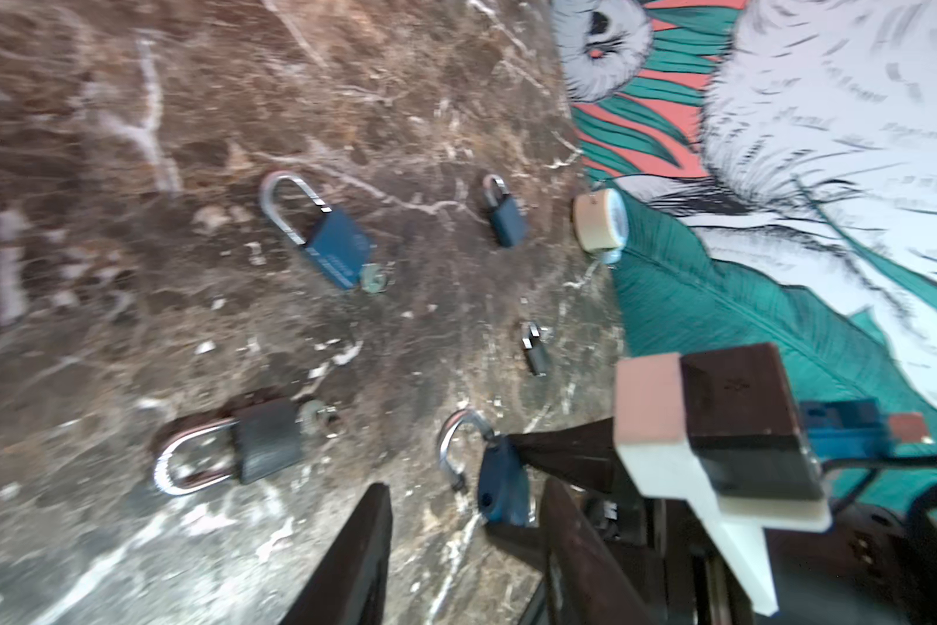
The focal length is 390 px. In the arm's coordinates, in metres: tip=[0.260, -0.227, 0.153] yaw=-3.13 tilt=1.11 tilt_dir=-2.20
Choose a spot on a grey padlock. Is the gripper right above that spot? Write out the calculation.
Grey padlock: pixel (263, 425)
Spot straight below the gripper: (216, 468)
Offset right in the picture ~ 0.013 m
Offset up in the picture ~ 0.017 m
Picture right, in the arm's axes = (cos(yaw), sin(yaw)) = (cos(-3.13), sin(-3.13)) = (-1.000, -0.012)
Picture up, in the arm's axes = (-sin(yaw), cos(yaw)) = (0.012, -1.000)
Move = offset right * picture right + offset up * picture up = 0.013 * (-1.000, -0.012) + 0.017 * (0.012, -1.000) = (-0.013, -0.017) m
Goal = tip + move = (0.260, -0.227) + (-0.013, -0.017) = (0.247, -0.244) m
Distance to move = sqrt((-0.013)**2 + (-0.017)**2) = 0.021 m
Lined up (within 0.02 m)? 0.021 >= 0.02, so no
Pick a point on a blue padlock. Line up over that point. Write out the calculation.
Blue padlock: pixel (337, 248)
Spot straight below the gripper: (216, 468)
Offset right in the picture ~ 0.040 m
Offset up in the picture ~ 0.110 m
Picture right, in the arm's axes = (cos(yaw), sin(yaw)) = (cos(-3.13), sin(-3.13)) = (-1.000, -0.012)
Picture up, in the arm's axes = (-sin(yaw), cos(yaw)) = (0.012, -1.000)
Move = offset right * picture right + offset up * picture up = 0.040 * (-1.000, -0.012) + 0.110 * (0.012, -1.000) = (-0.039, -0.110) m
Goal = tip + move = (0.260, -0.227) + (-0.039, -0.110) = (0.221, -0.337) m
Distance to move = sqrt((-0.039)**2 + (-0.110)**2) = 0.117 m
Lined up already (within 0.02 m)? 0.117 >= 0.02, so no
